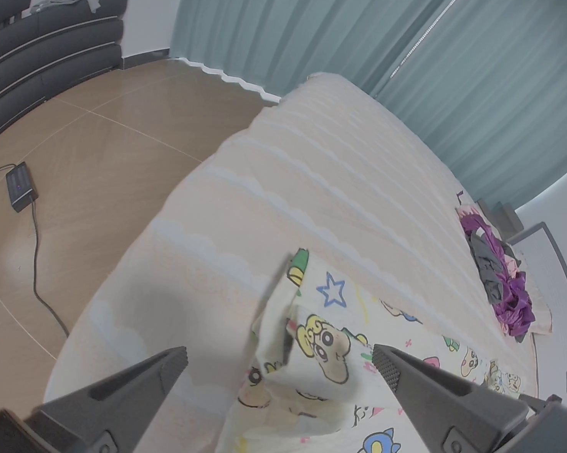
1. Tell me the distance from the viewpoint to the surface at (428, 141).
[A] 424.8 cm
[B] 232.3 cm
[C] 127.0 cm
[C]
2. Tell me the distance from the viewpoint to the surface at (225, 175).
[A] 35.9 cm
[B] 18.1 cm
[B]
3. Tell me the distance from the viewpoint to the surface at (280, 86).
[A] 268.4 cm
[B] 138.2 cm
[C] 521.2 cm
[B]
4. Tell me the distance from the viewpoint to the surface at (152, 363).
[A] 5.9 cm
[B] 10.2 cm
[A]
5. Tell me the distance from the viewpoint to the surface at (248, 106).
[A] 73.9 cm
[B] 206.7 cm
[C] 44.2 cm
[D] 123.6 cm
[D]
6. Tell me the distance from the viewpoint to the surface at (263, 310).
[A] 11.5 cm
[B] 5.8 cm
[A]
7. From this vantage point, how far off is the surface at (260, 245)?
[A] 147.3 cm
[B] 32.0 cm
[C] 68.7 cm
[D] 14.9 cm
[D]
8. Tell me the distance between the surface at (428, 141) and the surface at (248, 106).
[A] 281.8 cm
[B] 131.8 cm
[B]
